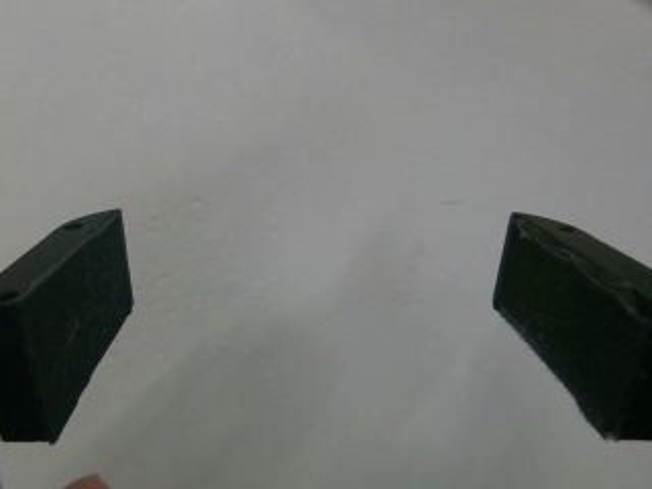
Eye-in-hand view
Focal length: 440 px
the depth at the spot at pixel (109, 278) (centimetres)? Reply in plain English. -> Judging by eye, the spot at pixel (109, 278) is 8.8 centimetres from the camera.
Which object lies further away from the lens, the spot at pixel (388, 373) or the spot at pixel (363, 190)? Reply in plain English. -> Of the spot at pixel (388, 373) and the spot at pixel (363, 190), the one with the larger depth is the spot at pixel (363, 190).
Measure the straight-line distance from the spot at pixel (465, 278) to the spot at pixel (194, 29). In centimetres, please. Reply in plain English. -> A string stretched from the spot at pixel (465, 278) to the spot at pixel (194, 29) would measure 16.7 centimetres.
In this picture, how far from the camera is the spot at pixel (194, 29) (centimetres)? Reply in plain English. -> The spot at pixel (194, 29) appears at a camera distance of 20.7 centimetres.
How far off is the spot at pixel (441, 426) from whoever took this picture (centimetres)? Reply in plain English. -> In this image, the depth of the spot at pixel (441, 426) is roughly 13.3 centimetres.
From the camera's point of view, which is nearer: the spot at pixel (465, 278) or the spot at pixel (241, 355)? Reply in plain English. -> The spot at pixel (465, 278) and the spot at pixel (241, 355) differ in depth, and the closer of them is the spot at pixel (241, 355).
